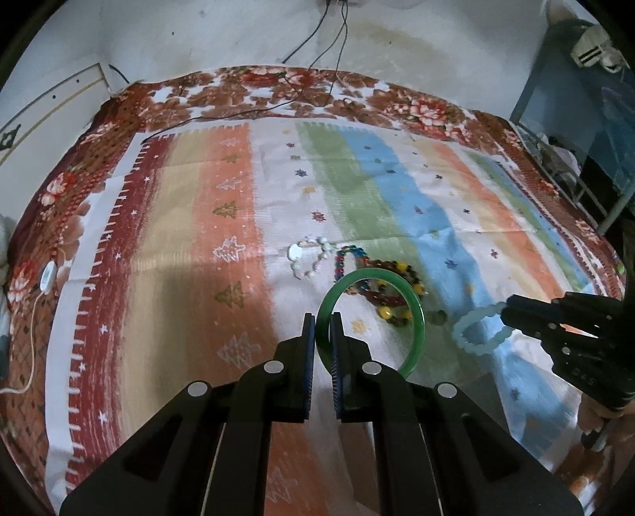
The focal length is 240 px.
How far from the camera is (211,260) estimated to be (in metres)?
0.281

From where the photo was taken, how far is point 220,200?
1.131 ft

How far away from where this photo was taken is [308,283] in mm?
289

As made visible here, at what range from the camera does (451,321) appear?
29.2cm

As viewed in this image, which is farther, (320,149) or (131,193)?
(320,149)

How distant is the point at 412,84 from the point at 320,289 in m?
1.113

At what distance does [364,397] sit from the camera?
69 millimetres

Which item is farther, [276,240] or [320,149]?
[320,149]

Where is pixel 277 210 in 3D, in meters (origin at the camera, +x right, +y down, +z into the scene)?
(-0.065, -0.076, 0.352)

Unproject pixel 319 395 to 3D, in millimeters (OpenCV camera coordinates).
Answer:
(-2, 127, 209)

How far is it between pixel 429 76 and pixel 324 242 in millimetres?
1098

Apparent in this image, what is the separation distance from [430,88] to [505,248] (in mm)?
936

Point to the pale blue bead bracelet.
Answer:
(461, 340)

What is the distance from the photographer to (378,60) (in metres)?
0.755

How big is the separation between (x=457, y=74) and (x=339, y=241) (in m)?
1.192

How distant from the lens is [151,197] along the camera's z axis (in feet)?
1.077

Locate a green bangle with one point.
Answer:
(417, 313)

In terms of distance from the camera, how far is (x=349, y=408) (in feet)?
0.217

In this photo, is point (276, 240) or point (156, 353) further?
point (276, 240)
